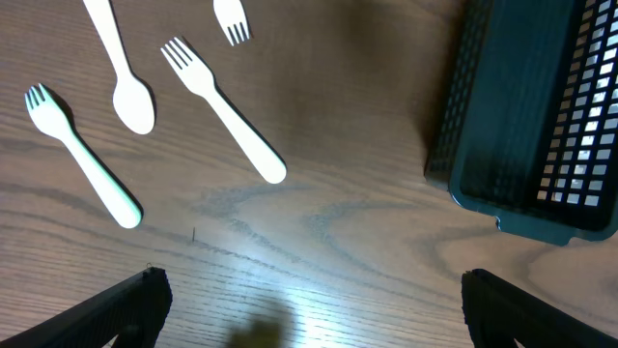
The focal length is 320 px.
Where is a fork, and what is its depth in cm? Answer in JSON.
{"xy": [194, 72], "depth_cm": 29.1}
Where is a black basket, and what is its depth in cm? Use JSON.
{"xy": [522, 159], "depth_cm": 30.2}
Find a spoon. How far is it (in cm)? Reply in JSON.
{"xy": [133, 106], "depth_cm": 28.9}
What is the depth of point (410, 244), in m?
0.303
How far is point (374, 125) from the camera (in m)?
0.301
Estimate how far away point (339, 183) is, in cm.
30.0
